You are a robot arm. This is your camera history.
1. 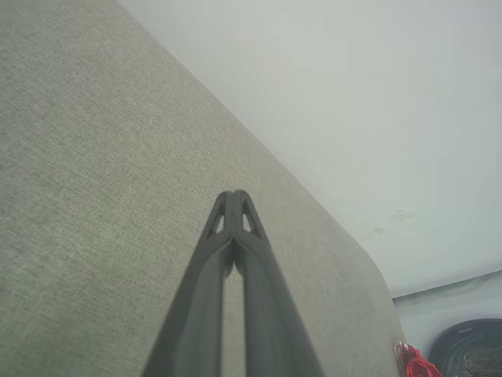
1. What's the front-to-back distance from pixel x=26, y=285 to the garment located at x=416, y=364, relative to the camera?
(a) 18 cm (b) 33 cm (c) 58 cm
(b) 33 cm
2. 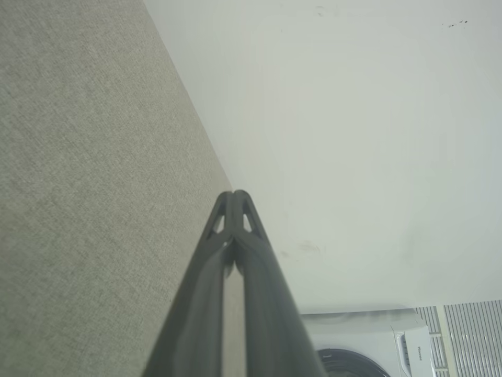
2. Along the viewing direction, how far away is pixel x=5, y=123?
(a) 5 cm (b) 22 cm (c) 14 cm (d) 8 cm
(c) 14 cm
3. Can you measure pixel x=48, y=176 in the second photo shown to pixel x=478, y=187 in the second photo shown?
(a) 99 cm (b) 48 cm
(a) 99 cm
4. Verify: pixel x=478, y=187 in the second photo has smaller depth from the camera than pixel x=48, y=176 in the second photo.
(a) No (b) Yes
(a) No
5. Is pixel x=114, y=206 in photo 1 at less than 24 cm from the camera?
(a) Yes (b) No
(a) Yes
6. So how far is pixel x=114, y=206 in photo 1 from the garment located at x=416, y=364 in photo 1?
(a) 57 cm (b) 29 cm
(a) 57 cm
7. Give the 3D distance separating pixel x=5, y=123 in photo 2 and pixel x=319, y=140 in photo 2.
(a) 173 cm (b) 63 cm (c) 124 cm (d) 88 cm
(b) 63 cm
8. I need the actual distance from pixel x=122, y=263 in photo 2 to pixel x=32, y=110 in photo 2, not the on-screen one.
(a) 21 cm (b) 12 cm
(b) 12 cm
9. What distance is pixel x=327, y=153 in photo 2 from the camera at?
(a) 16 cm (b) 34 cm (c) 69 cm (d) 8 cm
(c) 69 cm
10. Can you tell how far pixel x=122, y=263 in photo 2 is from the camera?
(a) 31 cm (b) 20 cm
(b) 20 cm
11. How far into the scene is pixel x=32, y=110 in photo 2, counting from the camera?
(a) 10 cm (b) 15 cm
(b) 15 cm
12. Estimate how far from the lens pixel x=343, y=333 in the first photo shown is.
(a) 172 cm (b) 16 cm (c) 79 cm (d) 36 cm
(d) 36 cm
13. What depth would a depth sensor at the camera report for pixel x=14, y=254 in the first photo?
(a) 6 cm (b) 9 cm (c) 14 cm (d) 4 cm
(c) 14 cm
